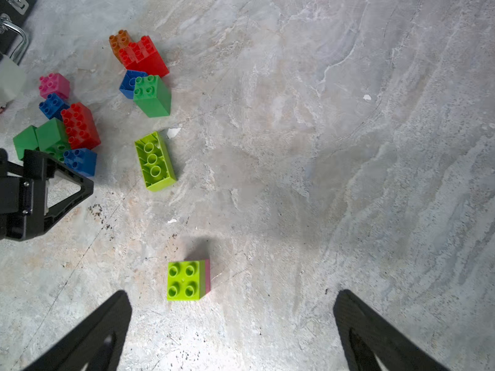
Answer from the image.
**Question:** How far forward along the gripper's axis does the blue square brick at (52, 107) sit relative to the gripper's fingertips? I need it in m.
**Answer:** Around 0.264 m forward.

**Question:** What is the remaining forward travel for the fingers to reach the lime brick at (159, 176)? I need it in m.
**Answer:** 0.166 m.

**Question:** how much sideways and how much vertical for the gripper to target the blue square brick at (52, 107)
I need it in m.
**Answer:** Needs 0.268 m left and 0.043 m up to point at the blue square brick at (52, 107).

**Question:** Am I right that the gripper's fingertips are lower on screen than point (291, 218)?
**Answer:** Yes.

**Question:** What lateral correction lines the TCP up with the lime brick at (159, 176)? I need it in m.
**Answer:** For the lime brick at (159, 176): 0.085 m left.

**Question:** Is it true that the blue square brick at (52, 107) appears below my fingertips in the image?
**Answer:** No.

